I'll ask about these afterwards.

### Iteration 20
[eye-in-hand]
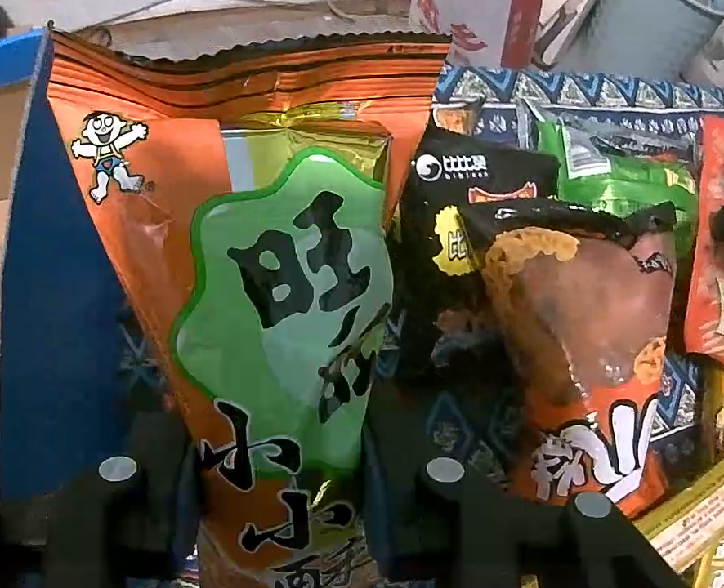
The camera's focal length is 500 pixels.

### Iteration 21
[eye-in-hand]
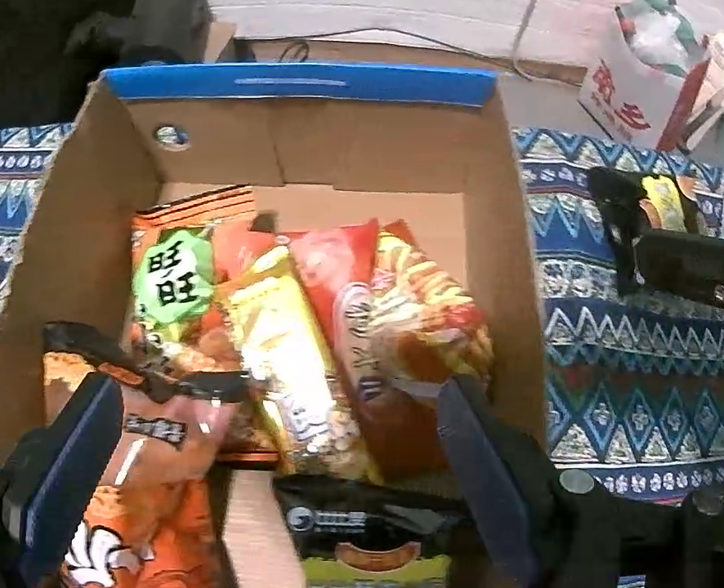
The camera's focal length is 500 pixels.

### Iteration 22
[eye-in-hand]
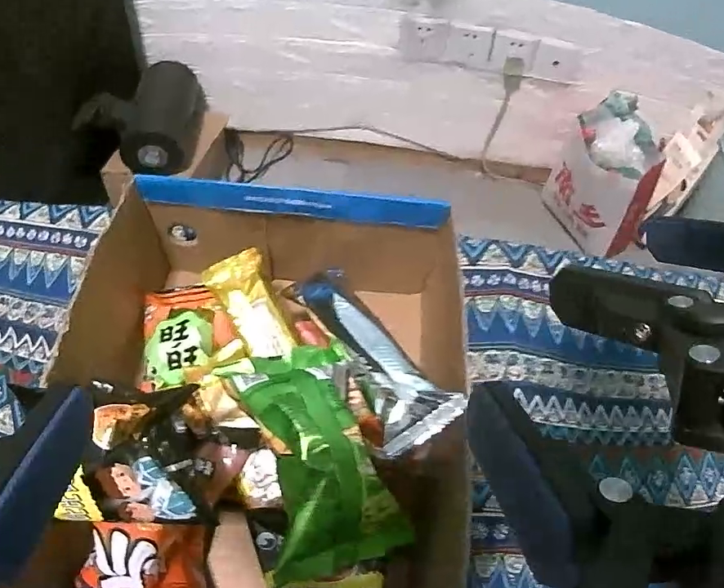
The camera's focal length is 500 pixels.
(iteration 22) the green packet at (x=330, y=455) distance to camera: 234 millimeters
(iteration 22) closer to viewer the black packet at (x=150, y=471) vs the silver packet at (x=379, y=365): The black packet
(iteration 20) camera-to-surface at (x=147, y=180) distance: 74 millimeters
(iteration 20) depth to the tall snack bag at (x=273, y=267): 79 millimeters
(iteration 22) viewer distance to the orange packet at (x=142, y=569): 215 millimeters
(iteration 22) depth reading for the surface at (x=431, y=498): 286 millimeters
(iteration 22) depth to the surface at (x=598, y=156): 770 millimeters
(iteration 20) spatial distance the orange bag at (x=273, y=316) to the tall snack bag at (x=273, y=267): 8 millimeters
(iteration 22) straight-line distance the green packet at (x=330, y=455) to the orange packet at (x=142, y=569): 117 millimeters
